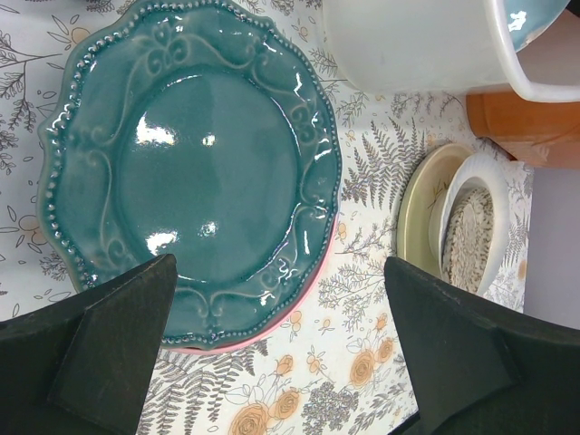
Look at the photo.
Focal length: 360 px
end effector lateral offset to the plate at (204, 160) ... left: 4.7 centimeters
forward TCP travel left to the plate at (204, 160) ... 8.4 centimeters
